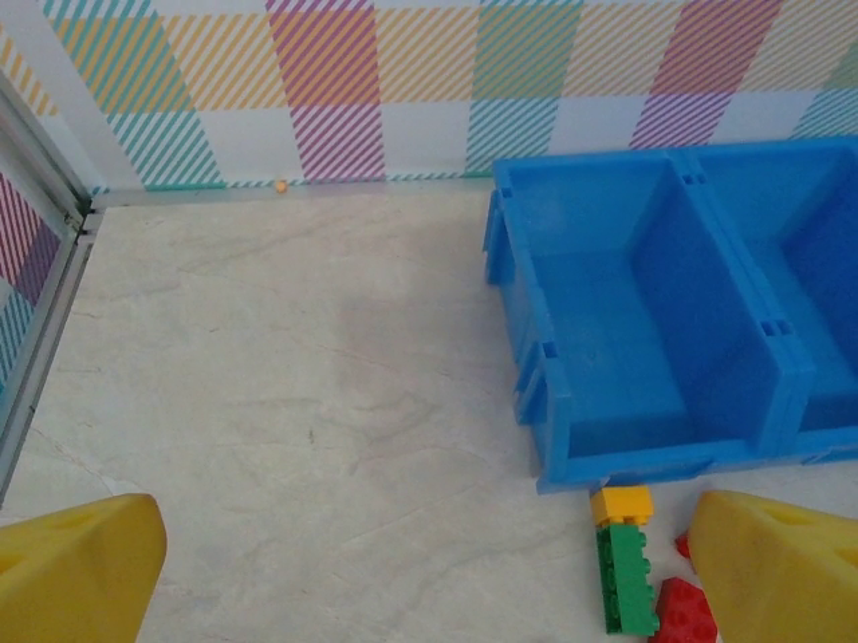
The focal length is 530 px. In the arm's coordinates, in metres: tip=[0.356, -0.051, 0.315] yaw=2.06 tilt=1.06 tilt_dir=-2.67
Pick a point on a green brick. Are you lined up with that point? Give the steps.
Green brick: at (625, 578)
Going straight down, the gripper lands at: (413, 640)
Offset right in the picture ≈ 0.133 m
Offset up in the picture ≈ 0.030 m
Picture right, in the arm's axes = (cos(yaw), sin(yaw)) = (cos(2.06), sin(2.06)) = (-0.470, 0.883)
Picture up, in the arm's axes = (-sin(yaw), cos(yaw)) = (-0.883, -0.470)
Move = offset right × picture right + offset up × picture up = 0.133 × (-0.470, 0.883) + 0.030 × (-0.883, -0.470) = (-0.089, 0.103) m
Goal = tip + move = (0.356, -0.051) + (-0.089, 0.103) = (0.267, 0.052) m
Distance to move = √((-0.089)² + 0.103²) = 0.136 m
Lined up (within 0.02 m)? 0.136 ≥ 0.02, so no
